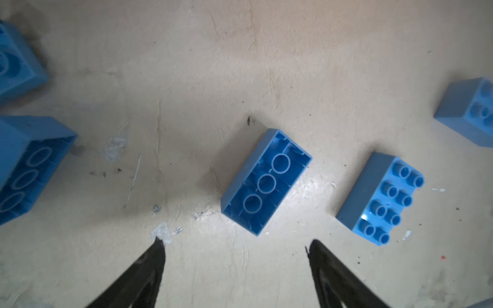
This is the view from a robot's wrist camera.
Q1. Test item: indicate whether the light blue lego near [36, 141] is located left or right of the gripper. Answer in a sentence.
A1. Relative to my fingers, the light blue lego near [36, 141] is on my left.

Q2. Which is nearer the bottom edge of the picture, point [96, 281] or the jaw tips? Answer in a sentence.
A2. Point [96, 281] is nearer the bottom of the picture than the jaw tips.

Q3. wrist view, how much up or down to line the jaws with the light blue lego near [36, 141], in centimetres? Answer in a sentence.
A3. To line the gripper up with the light blue lego near [36, 141] in its own frame, it must move 4.7 centimetres up.

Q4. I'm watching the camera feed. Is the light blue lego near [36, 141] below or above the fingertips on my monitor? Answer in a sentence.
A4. The light blue lego near [36, 141] appears above the fingertips in the image.

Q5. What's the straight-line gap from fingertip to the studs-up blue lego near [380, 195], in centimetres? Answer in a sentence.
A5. The Euclidean distance from the gripper fingertips to the studs-up blue lego near [380, 195] is 11.8 centimetres.

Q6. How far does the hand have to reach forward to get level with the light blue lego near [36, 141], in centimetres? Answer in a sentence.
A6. Counting only the direction the gripper points, the light blue lego near [36, 141] is ahead of the jaw tips by 2.8 centimetres.

